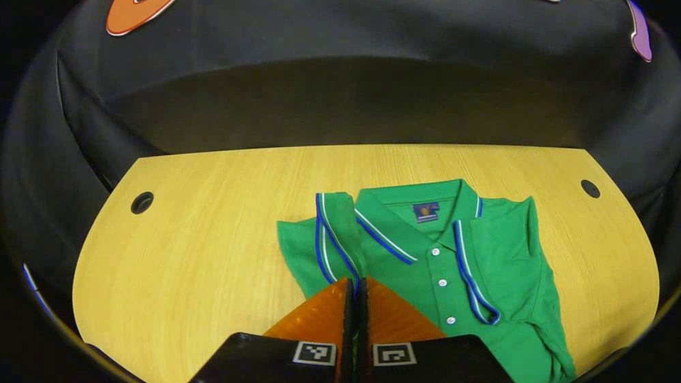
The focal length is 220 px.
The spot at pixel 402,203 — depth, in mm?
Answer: It's 255 mm away.
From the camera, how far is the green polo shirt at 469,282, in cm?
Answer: That's 17.8 cm.
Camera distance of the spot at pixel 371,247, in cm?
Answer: Estimated at 22.3 cm.
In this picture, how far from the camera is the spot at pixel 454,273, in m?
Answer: About 0.190 m.
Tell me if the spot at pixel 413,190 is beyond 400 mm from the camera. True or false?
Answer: False.
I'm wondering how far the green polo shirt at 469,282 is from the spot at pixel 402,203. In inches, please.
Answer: Roughly 5.2 in.
